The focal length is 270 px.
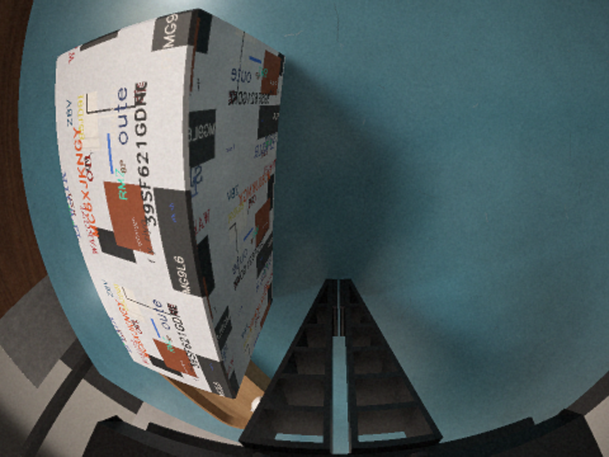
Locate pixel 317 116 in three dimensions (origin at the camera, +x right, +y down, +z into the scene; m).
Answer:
(0.004, -0.041, 0.091)

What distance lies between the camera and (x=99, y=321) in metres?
0.200

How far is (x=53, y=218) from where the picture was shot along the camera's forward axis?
15.1 centimetres

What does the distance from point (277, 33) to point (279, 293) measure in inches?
4.55

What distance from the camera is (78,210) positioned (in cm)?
5.6

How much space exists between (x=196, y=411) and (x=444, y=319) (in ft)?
0.964

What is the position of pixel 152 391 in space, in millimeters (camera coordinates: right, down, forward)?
(-193, 197, 251)

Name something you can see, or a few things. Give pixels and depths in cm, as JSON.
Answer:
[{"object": "box", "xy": [175, 188], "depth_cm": 4.6}]

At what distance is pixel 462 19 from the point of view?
0.063 m

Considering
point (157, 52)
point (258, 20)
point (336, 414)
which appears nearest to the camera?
point (157, 52)

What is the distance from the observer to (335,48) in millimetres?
79

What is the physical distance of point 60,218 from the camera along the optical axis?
0.488ft

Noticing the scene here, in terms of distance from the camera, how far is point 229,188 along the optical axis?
6.4 centimetres

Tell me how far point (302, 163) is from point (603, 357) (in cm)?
33.5

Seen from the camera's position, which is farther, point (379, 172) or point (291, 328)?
point (291, 328)

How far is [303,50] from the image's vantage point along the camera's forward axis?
0.265ft

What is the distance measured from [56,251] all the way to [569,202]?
36.4 cm
